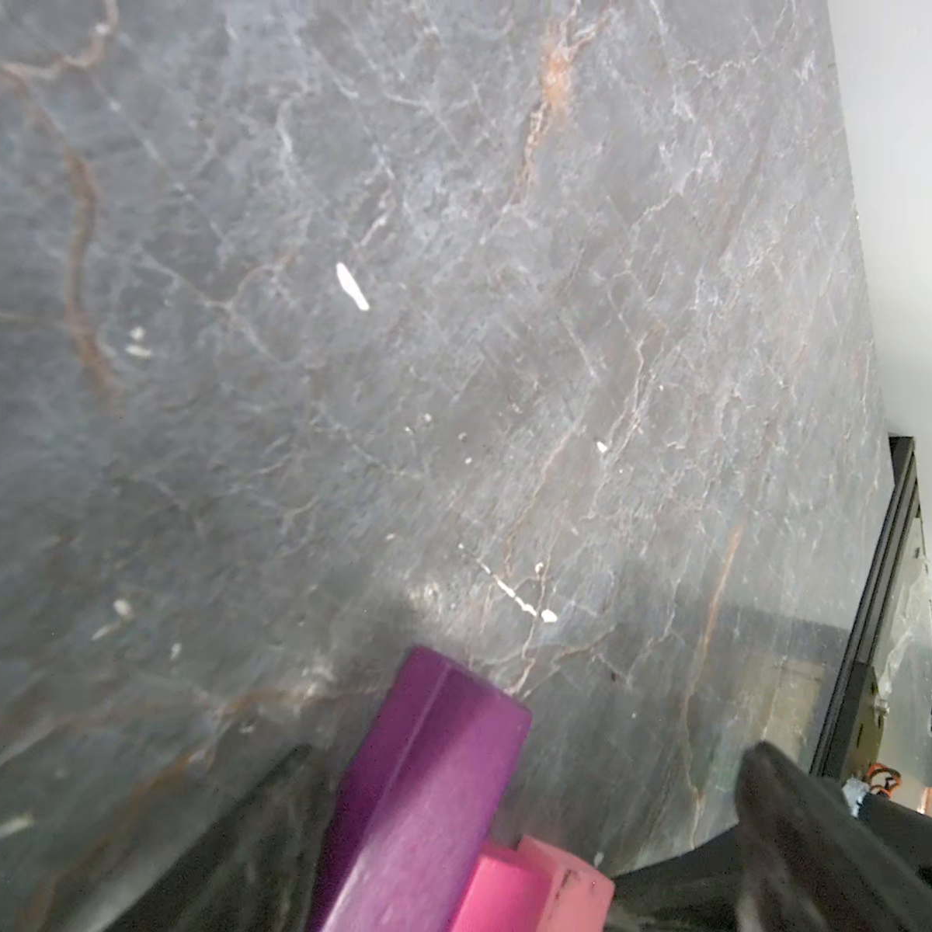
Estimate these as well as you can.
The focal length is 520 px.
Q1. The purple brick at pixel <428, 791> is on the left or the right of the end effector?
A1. Left.

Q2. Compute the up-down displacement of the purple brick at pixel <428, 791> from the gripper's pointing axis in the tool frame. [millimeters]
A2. Down 5 mm.

